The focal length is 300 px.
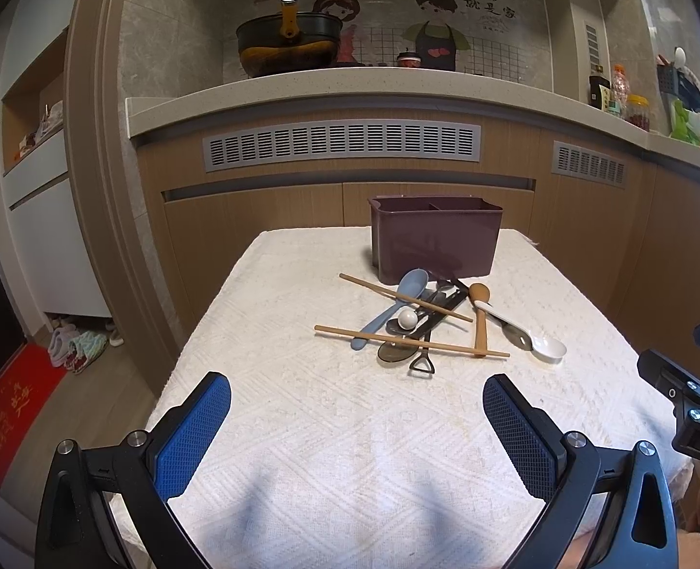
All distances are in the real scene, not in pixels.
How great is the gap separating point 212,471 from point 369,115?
60.2cm

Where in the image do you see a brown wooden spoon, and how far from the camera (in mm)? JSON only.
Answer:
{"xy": [480, 317], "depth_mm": 327}

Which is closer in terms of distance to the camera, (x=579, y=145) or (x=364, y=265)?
(x=364, y=265)

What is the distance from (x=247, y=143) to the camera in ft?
1.803

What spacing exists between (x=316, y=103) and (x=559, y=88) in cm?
108.7

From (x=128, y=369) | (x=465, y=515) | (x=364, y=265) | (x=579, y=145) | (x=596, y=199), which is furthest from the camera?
(x=128, y=369)

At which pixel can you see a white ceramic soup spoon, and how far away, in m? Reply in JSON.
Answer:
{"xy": [529, 334], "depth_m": 0.286}

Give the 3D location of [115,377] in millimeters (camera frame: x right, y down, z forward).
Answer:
(-934, 369, 872)

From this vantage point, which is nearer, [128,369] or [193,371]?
[193,371]

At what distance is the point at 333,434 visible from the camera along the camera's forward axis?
21.3 centimetres

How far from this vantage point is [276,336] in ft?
1.053

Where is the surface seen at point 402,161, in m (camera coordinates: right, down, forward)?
(0.106, -0.249, 0.564)

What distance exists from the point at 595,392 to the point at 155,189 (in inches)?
35.07

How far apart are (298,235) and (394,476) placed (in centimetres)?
49.0

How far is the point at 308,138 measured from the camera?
54.6cm

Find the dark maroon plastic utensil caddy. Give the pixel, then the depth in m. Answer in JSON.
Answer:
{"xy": [435, 236], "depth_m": 0.382}

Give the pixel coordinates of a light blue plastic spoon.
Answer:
[398, 304]

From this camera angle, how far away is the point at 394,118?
1.710ft

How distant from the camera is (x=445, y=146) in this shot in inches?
21.33

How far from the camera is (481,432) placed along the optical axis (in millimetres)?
202

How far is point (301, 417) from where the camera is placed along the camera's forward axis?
228 millimetres
